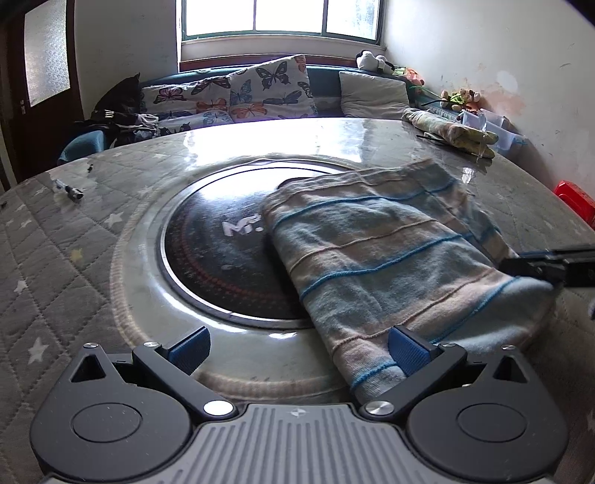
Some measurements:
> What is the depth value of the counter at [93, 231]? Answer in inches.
9.0 inches
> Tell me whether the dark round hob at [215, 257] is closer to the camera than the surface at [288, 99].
Yes
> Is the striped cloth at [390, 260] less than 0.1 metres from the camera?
No
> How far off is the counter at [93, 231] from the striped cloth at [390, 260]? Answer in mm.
283 millimetres
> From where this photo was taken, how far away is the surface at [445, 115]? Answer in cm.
168.4 centimetres
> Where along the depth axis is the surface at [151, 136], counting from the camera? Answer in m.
1.209 metres
